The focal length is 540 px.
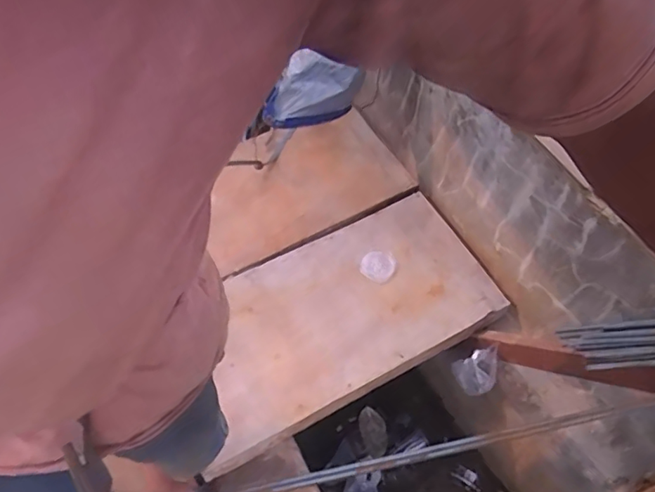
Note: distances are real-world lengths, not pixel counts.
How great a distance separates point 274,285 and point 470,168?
539mm

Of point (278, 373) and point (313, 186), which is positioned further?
point (313, 186)

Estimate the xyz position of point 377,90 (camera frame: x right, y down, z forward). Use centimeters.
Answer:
(14.1, -43.7, 152.3)

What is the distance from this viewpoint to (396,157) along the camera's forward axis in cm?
153.5

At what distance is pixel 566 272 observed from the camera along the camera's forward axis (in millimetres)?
1153

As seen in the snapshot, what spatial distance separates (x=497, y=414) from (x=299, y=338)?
60.4 centimetres

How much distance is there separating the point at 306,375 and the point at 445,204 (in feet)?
1.87

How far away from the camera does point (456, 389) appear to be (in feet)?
5.11

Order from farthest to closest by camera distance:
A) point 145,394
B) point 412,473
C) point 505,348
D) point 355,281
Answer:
point 412,473
point 355,281
point 505,348
point 145,394

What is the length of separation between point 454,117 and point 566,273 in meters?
0.43

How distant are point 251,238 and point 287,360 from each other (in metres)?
0.32

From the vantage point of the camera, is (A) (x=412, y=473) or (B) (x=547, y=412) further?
(A) (x=412, y=473)

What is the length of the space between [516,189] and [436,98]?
0.29 m

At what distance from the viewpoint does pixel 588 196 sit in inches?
39.70

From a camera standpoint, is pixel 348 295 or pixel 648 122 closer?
pixel 648 122

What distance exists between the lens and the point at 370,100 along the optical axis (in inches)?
61.80

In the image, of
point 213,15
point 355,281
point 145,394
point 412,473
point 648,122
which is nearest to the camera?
point 213,15

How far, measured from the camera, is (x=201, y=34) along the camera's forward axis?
17.4 cm

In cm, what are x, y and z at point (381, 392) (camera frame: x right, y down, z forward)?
(17.6, 47.9, 177.3)

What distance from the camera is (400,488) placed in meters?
1.64

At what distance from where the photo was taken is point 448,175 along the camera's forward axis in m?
1.33

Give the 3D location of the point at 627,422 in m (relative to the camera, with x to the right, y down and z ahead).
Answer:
(0.619, 0.364, 1.117)

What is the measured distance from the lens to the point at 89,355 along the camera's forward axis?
338 millimetres
